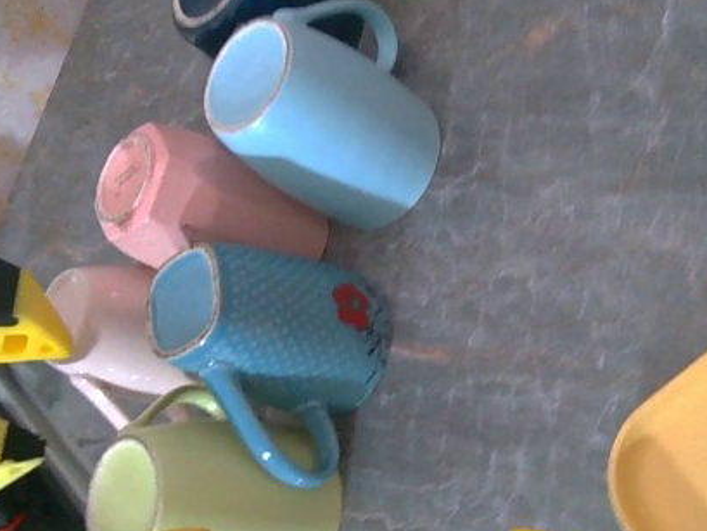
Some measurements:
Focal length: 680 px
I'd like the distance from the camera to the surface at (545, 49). Somewhere near 340 mm.
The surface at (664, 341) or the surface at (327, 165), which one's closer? The surface at (664, 341), it seems.
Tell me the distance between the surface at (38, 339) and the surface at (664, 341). 259 mm
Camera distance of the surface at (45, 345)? Maybe 291 mm.
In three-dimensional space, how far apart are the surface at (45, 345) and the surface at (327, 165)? Just about 149 mm.
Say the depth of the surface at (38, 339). Looks like 286 mm.
